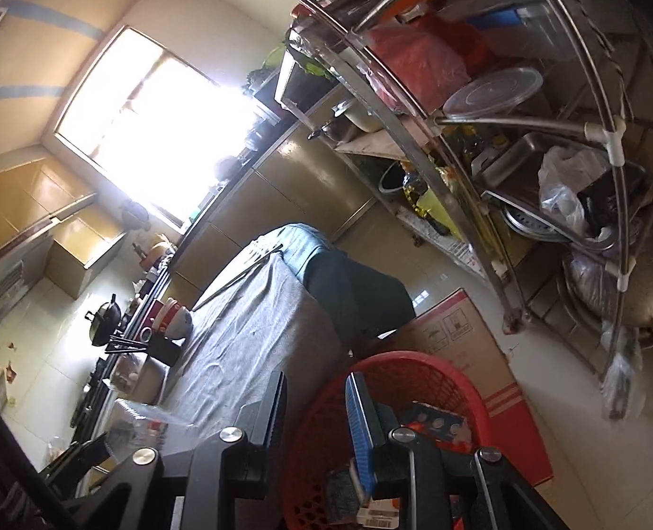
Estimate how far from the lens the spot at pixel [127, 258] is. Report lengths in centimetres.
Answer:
From the viewpoint of this photo, the spot at pixel [127, 258] is 218.4 centimetres away.
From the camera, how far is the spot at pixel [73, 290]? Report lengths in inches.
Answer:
The spot at pixel [73, 290] lies at roughly 57.3 inches from the camera.
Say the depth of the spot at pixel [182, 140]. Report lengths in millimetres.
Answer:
Measured from the camera, the spot at pixel [182, 140] is 1997 millimetres away.
